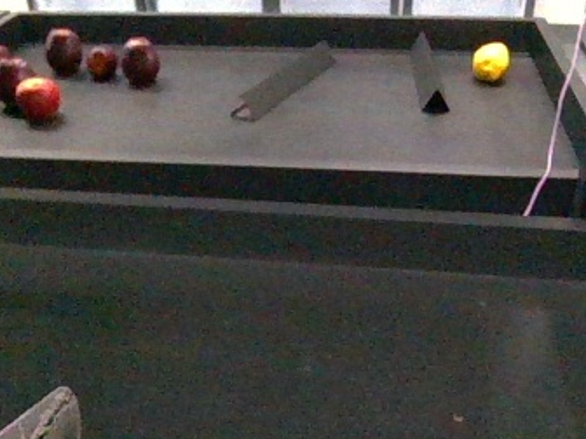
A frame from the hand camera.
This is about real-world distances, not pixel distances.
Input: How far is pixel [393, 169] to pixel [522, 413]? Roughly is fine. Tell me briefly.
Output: Roughly 14 in.
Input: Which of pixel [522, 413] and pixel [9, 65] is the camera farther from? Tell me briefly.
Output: Pixel [9, 65] is more distant.
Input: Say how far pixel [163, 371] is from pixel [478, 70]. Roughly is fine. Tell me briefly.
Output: Around 36 in.
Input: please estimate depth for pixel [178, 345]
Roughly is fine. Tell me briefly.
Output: I'd estimate 28 in.
